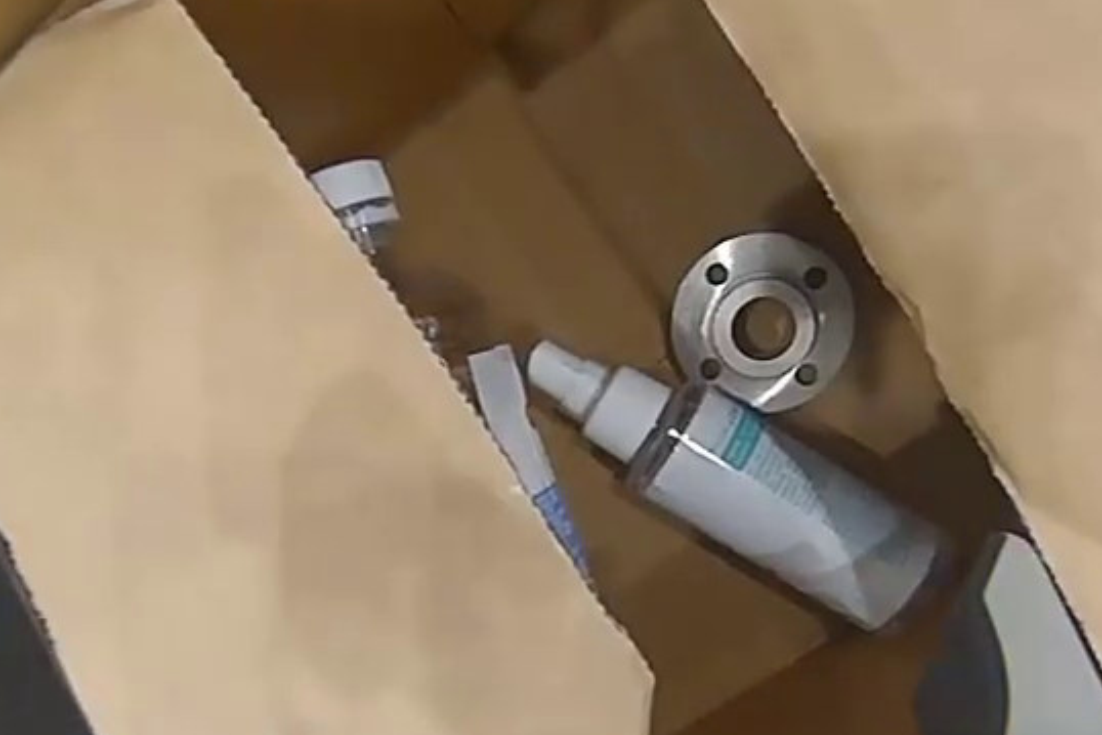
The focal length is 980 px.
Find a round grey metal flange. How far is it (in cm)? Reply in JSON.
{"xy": [763, 322], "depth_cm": 29.3}
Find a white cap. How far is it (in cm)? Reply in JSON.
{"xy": [572, 379], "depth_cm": 30.2}
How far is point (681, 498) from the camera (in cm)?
30.5
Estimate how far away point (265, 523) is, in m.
0.18
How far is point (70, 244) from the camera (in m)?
0.18
